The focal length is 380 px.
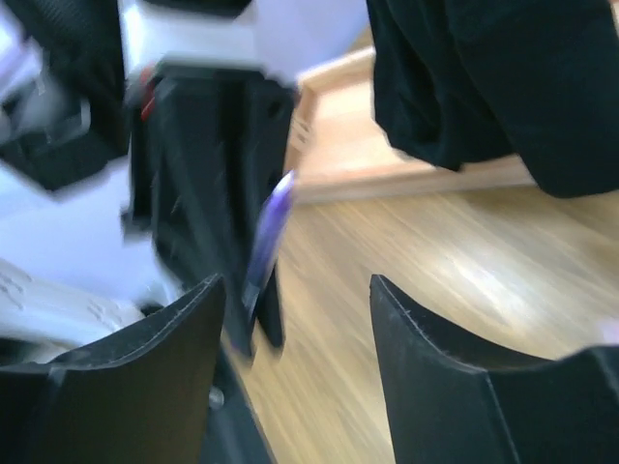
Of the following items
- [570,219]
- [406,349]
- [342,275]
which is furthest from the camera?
[342,275]

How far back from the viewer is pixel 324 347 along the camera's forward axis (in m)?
0.490

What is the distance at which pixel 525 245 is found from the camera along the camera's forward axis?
15.19 inches

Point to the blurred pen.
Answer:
[269,227]

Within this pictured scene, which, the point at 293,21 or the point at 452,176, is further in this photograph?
the point at 293,21

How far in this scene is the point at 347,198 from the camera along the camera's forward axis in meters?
0.557

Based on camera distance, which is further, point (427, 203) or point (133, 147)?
point (427, 203)

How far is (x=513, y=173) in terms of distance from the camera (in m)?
0.393

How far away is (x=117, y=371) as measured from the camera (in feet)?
0.220

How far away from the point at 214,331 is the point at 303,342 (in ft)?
1.317

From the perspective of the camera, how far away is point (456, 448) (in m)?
0.066

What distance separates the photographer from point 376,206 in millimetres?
525

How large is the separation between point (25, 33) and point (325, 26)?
63.2 cm

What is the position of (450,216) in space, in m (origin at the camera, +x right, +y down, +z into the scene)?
(0.164, -0.021, 0.450)

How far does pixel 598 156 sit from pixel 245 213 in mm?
239

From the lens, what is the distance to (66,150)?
0.224 m

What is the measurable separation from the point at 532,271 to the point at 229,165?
331 millimetres

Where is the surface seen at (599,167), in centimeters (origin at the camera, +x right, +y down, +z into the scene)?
(19.8, -4.6, 25.8)
